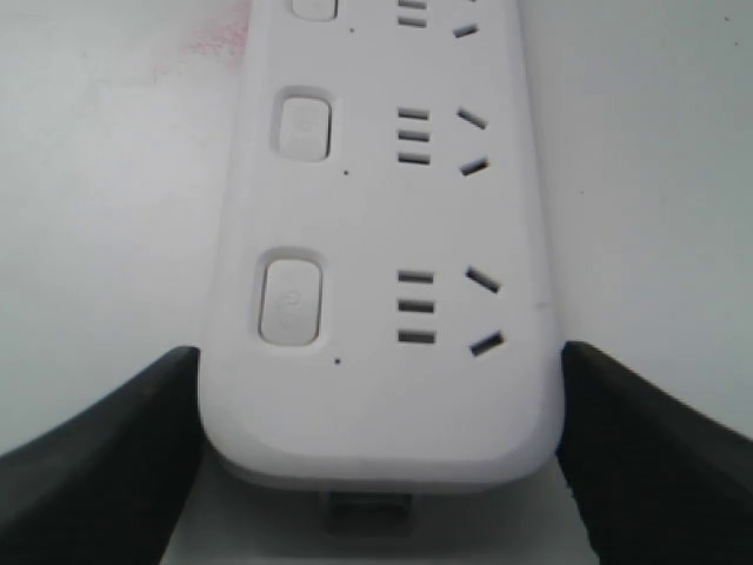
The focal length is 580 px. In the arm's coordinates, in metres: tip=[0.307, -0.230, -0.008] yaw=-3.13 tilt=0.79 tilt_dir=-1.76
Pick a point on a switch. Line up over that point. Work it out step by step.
Switch: at (294, 279)
Spot straight below the gripper: (382, 410)
Error right in the picture ≈ -0.020 m
Error up in the picture ≈ 0.020 m
Picture right, in the arm's axes = (cos(yaw), sin(yaw)) = (cos(-3.13), sin(-3.13)) = (-1.000, -0.012)
Picture up, in the arm's axes = (-sin(yaw), cos(yaw)) = (0.012, -1.000)
Move = error right · picture right + error up · picture up = -0.020 · (-1.000, -0.012) + 0.020 · (0.012, -1.000) = (0.020, -0.020) m
Target = tip + move = (0.307, -0.230) + (0.020, -0.020) = (0.327, -0.250) m
Distance to move = √(0.020² + (-0.020)²) = 0.028 m
Lined up before the move (within 0.02 m)? 0.028 ≥ 0.02, so no
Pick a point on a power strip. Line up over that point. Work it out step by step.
Power strip: at (380, 356)
Spot straight below the gripper: (382, 410)
Error right in the picture ≈ -0.004 m
Error up in the picture ≈ 0.006 m
Picture right, in the arm's axes = (cos(yaw), sin(yaw)) = (cos(-3.13), sin(-3.13)) = (-1.000, -0.012)
Picture up, in the arm's axes = (-sin(yaw), cos(yaw)) = (0.012, -1.000)
Move = error right · picture right + error up · picture up = -0.004 · (-1.000, -0.012) + 0.006 · (0.012, -1.000) = (0.004, -0.006) m
Target = tip + move = (0.307, -0.230) + (0.004, -0.006) = (0.311, -0.236) m
Distance to move = √(0.004² + (-0.006)²) = 0.007 m
Lined up before the move (within 0.02 m)? 0.007 < 0.02, so yes
